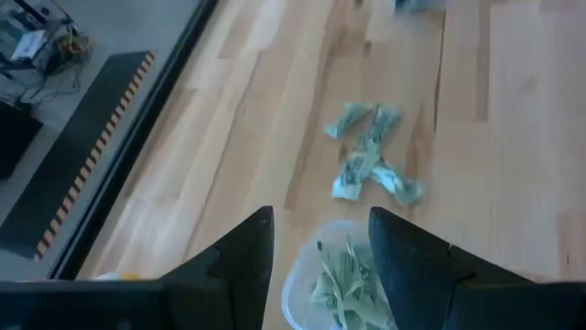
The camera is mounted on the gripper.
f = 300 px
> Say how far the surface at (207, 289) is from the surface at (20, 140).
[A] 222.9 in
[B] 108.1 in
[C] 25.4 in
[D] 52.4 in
B
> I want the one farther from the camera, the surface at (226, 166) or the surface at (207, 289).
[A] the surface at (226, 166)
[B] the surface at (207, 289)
A
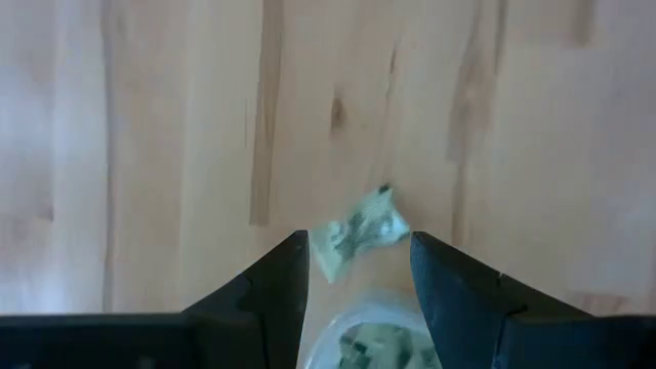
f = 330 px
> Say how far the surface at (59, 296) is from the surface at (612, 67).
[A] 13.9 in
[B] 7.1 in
A
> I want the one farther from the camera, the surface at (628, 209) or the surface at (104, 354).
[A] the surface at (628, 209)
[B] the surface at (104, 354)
A
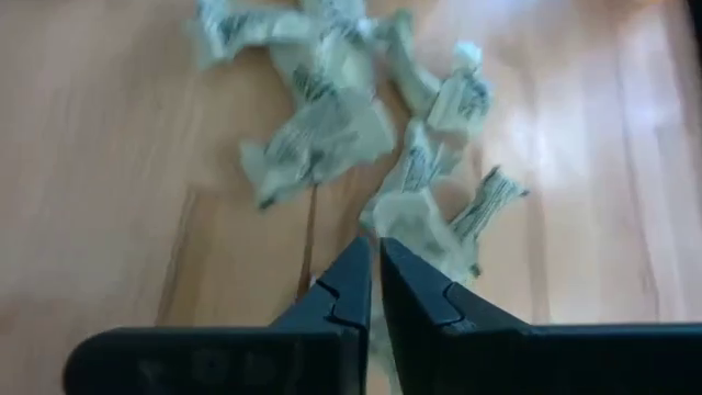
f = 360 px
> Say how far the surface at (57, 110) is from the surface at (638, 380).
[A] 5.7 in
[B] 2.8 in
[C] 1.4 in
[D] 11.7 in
A
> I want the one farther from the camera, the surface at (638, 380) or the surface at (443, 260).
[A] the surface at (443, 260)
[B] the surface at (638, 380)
A
